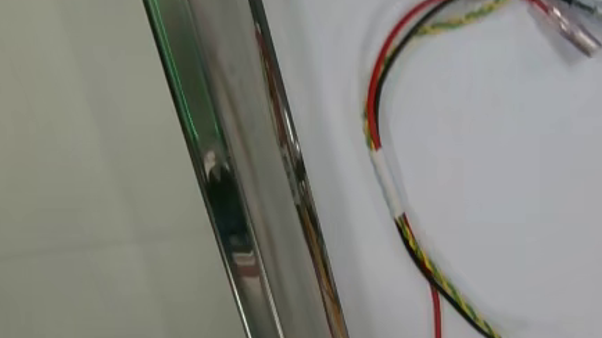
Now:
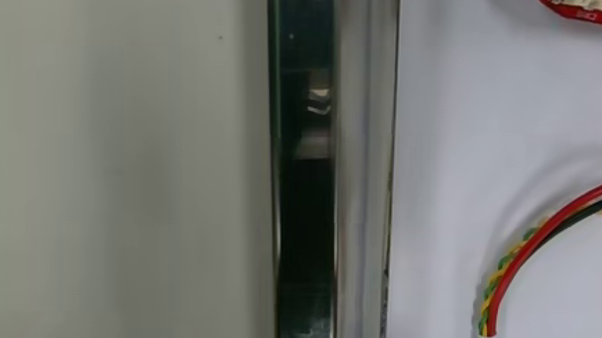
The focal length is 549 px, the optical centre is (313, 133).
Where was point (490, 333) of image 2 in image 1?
[377, 146]
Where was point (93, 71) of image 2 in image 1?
[62, 18]
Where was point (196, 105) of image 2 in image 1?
[132, 26]
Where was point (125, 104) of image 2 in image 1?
[87, 37]
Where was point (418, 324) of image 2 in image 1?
[327, 156]
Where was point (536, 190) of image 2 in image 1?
[380, 29]
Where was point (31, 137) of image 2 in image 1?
[36, 76]
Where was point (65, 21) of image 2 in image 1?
out of view
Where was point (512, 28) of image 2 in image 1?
out of view
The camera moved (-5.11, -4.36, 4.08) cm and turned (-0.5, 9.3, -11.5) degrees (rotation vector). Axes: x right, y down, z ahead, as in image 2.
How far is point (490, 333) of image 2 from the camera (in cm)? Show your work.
In image 1: (377, 146)
Lens distortion: small
Corrected for the turn = (377, 146) rotated by (0.5, -9.3, 11.5) degrees = (285, 145)
Shift in x = 285 - 490 = -205 px
Pixels from centre = 285 - 313 = -28 px
Depth = (focal length * move right - pixels from centre * move ahead) / shift = (549 * (-5.11) - (-28) * 4.08) / (-205) = (-2805.39 - (-114.24)) / (-205) = -2691.15 / (-205) = 13.1 cm
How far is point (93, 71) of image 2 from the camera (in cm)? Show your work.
In image 1: (62, 18)
Lens distortion: small
Corrected for the turn = (62, 18) rotated by (0.5, -9.3, 11.5) degrees = (-23, -59)
Shift in y = -59 - 71 = -130 px
Pixels from centre = -59 - 133 = -192 px
Depth = (focal length * move down - pixels from centre * move ahead) / shift = (549 * (-4.36) - (-192) * 4.08) / (-130) = (-2393.64 - (-783.36)) / (-130) = -1610.28 / (-130) = 12.4 cm
